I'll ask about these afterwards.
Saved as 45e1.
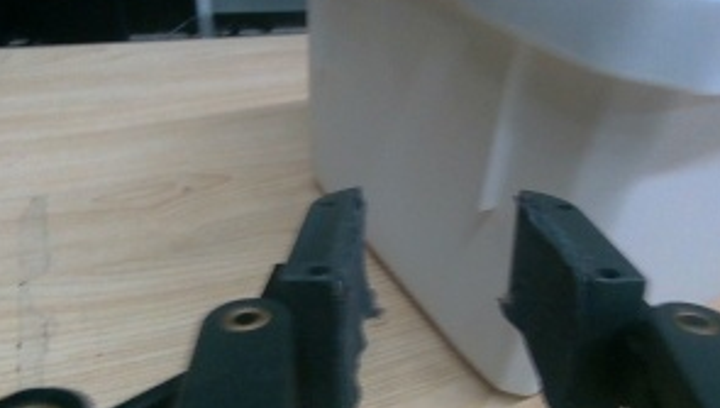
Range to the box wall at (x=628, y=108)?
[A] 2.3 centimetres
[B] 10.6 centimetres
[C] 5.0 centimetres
[B] 10.6 centimetres
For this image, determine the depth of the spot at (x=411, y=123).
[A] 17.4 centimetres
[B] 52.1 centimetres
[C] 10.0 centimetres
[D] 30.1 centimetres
[A] 17.4 centimetres
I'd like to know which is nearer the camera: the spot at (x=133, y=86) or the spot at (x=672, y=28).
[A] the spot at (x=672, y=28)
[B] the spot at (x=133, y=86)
[A] the spot at (x=672, y=28)
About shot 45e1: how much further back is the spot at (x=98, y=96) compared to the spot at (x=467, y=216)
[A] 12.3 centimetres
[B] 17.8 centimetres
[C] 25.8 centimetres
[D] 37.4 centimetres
[B] 17.8 centimetres
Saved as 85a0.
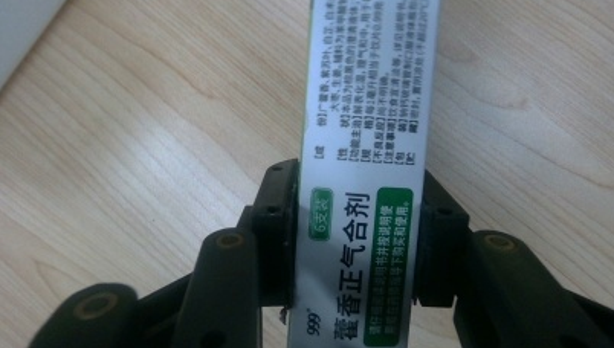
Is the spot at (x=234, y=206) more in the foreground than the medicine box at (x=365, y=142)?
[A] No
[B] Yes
[A] No
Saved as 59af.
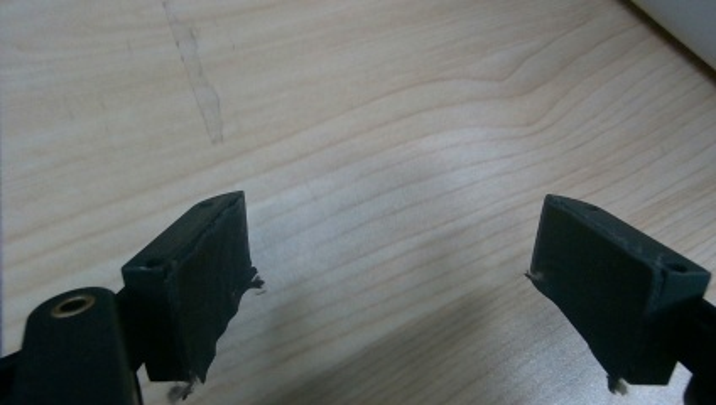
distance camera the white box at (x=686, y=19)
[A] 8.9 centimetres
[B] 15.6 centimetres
[B] 15.6 centimetres
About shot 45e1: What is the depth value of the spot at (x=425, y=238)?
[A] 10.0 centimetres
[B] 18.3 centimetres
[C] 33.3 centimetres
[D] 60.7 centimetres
[B] 18.3 centimetres
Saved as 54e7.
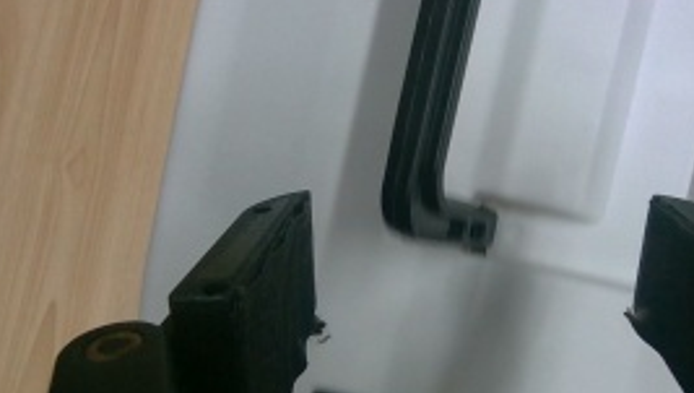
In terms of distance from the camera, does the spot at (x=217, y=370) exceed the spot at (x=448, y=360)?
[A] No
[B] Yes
[A] No
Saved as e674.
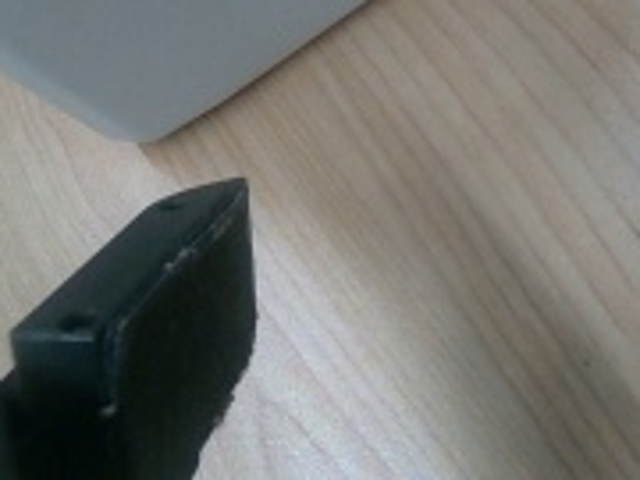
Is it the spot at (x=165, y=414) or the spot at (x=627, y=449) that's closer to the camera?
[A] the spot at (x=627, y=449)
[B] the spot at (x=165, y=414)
[B] the spot at (x=165, y=414)
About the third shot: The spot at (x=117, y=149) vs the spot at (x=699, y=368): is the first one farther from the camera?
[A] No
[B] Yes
[B] Yes
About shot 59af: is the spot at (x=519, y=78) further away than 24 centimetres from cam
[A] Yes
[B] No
[B] No
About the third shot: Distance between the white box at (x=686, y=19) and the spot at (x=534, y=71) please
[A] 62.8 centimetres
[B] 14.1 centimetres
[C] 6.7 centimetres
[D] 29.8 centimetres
[C] 6.7 centimetres
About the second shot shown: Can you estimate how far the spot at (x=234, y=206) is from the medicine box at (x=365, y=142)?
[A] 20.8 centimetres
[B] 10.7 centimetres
[B] 10.7 centimetres
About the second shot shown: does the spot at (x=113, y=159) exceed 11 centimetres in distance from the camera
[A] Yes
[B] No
[A] Yes
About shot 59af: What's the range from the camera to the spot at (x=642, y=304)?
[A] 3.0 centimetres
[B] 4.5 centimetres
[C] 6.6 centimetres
[C] 6.6 centimetres
